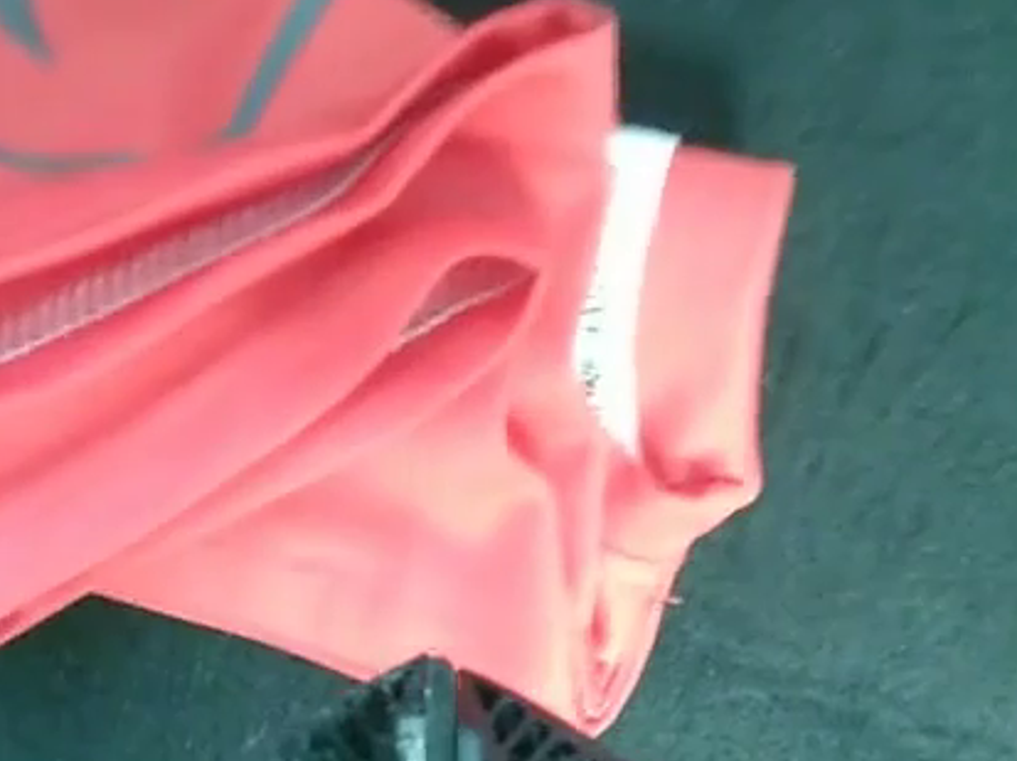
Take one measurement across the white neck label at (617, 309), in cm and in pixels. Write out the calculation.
True size: about 4.3 cm
Edge pixels: (601, 426), (642, 128)
Apparent size = sqrt((642 - 601)^2 + (426 - 128)^2) = 301 px
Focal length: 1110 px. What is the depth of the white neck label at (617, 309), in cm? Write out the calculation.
Depth = focal length * true size / apparent size = 1110 * 4.3 / 301 = 15.9 cm
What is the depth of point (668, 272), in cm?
16.3
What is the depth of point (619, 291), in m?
0.163
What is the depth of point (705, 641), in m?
0.211
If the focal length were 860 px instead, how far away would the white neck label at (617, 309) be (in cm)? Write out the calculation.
Depth = focal length * true size / apparent size = 860 * 4.3 / 301 = 12.3 cm
